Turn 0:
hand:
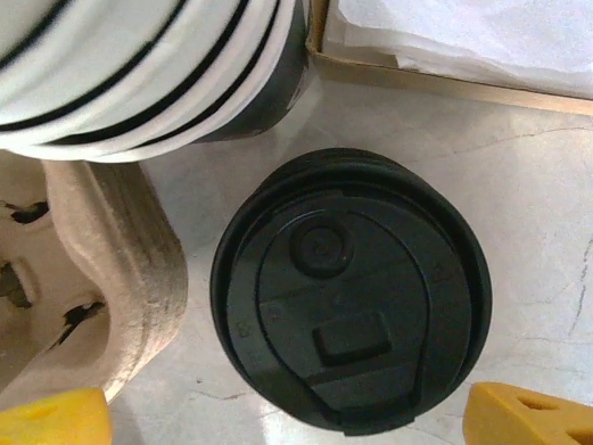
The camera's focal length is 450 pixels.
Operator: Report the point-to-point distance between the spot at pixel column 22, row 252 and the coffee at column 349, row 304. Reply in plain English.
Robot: About 14.6 centimetres apart.
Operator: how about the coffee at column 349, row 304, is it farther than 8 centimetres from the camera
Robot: yep
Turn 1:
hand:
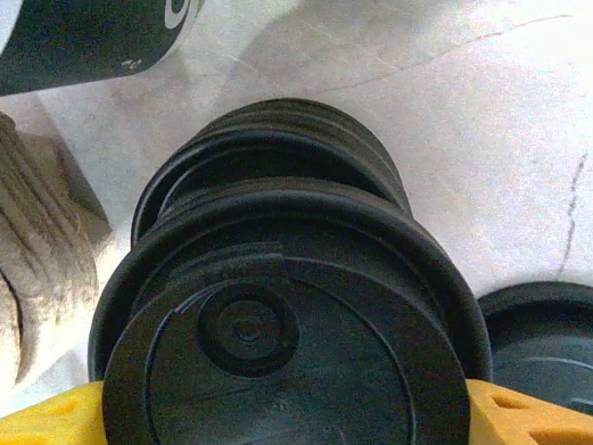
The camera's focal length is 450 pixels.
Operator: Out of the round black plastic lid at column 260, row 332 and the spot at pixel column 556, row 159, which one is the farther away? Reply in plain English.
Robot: The spot at pixel column 556, row 159 is the more distant one.
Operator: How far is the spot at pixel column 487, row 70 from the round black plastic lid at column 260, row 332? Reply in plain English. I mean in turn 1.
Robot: Roughly 11.9 centimetres.
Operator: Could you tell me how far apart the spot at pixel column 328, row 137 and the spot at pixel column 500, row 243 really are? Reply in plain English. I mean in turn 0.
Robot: Approximately 8.8 centimetres.
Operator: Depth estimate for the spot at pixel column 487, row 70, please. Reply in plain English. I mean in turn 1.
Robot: Close to 14.9 centimetres.
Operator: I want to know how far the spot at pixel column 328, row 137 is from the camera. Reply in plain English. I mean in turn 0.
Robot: 20.2 centimetres or so.
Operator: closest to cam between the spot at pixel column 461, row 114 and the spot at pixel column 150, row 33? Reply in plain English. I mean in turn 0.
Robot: The spot at pixel column 150, row 33 is nearer.
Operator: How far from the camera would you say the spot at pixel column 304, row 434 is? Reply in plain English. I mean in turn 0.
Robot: I'd say 22.1 centimetres.
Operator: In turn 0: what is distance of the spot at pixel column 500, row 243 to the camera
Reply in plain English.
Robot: Estimated at 19.6 centimetres.
